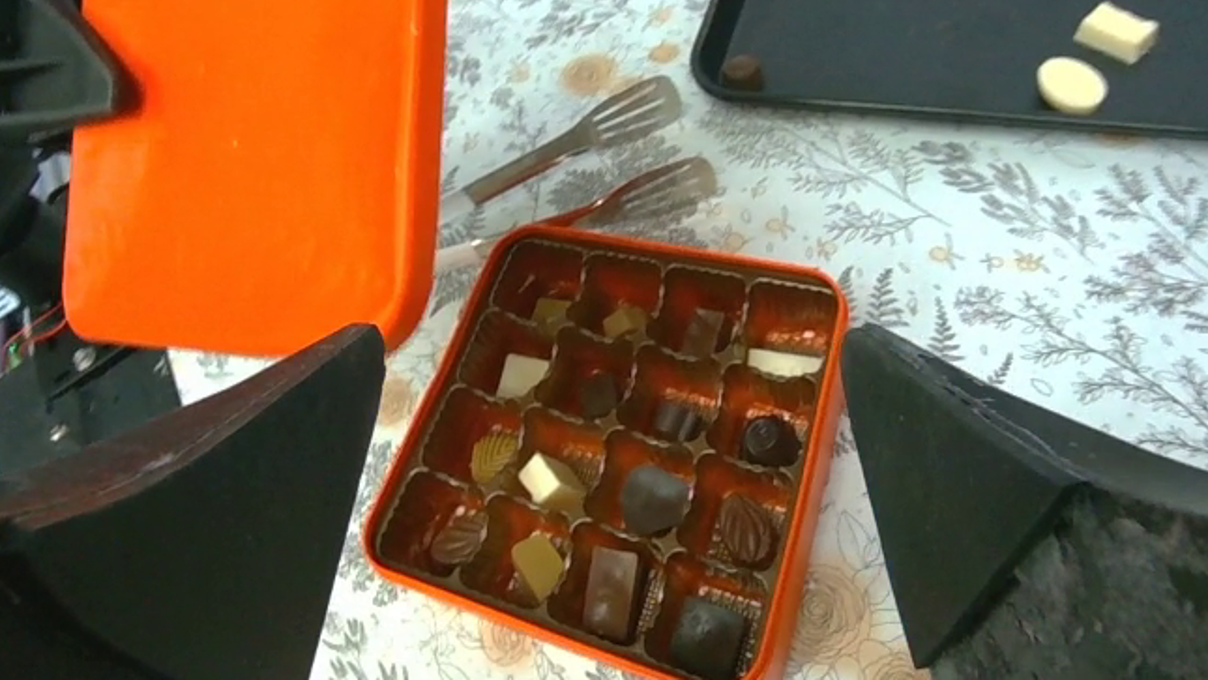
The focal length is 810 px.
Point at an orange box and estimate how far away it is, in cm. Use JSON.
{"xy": [572, 285], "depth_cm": 44.6}
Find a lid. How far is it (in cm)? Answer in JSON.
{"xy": [253, 192], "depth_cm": 25.0}
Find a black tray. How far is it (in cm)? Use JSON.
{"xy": [881, 34], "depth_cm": 51.5}
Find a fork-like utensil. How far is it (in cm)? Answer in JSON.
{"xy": [639, 109], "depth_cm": 50.5}
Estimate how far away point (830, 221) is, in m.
0.452
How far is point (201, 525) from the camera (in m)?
0.085
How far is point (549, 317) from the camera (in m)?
0.436
